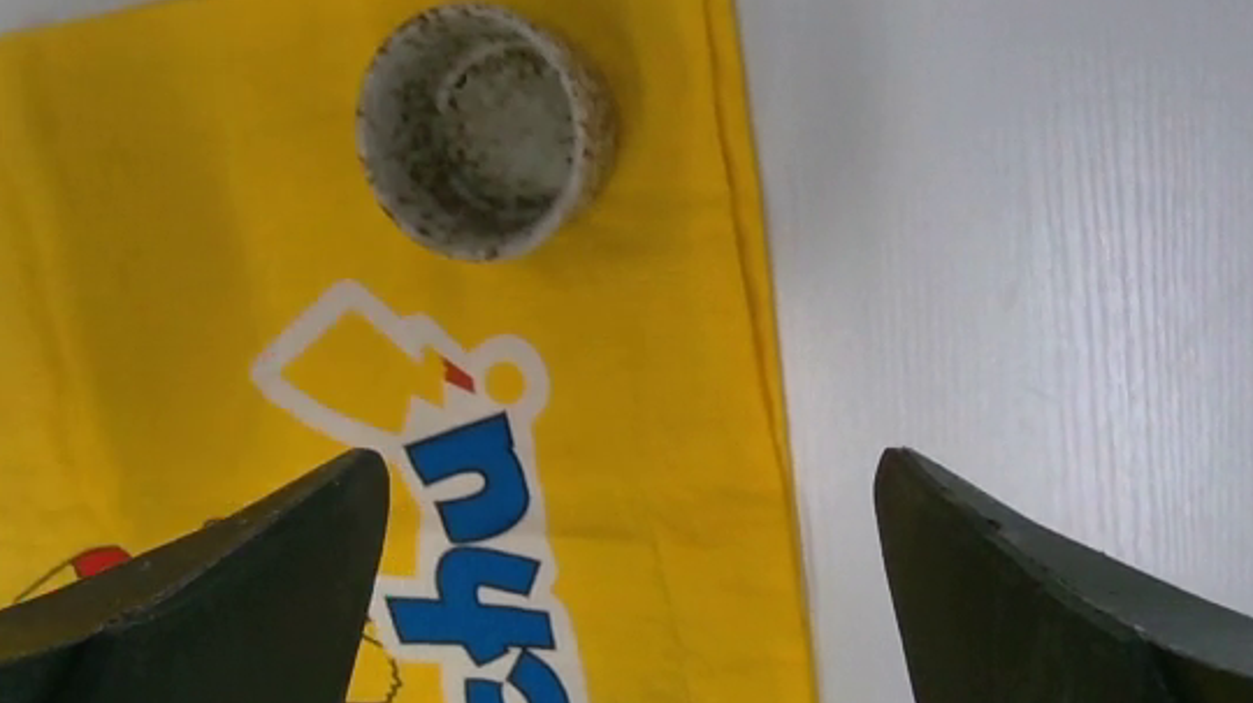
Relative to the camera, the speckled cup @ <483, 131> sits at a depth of 0.290 m.
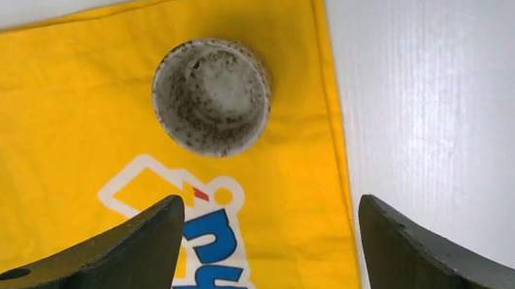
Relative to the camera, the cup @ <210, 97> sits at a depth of 0.257 m.
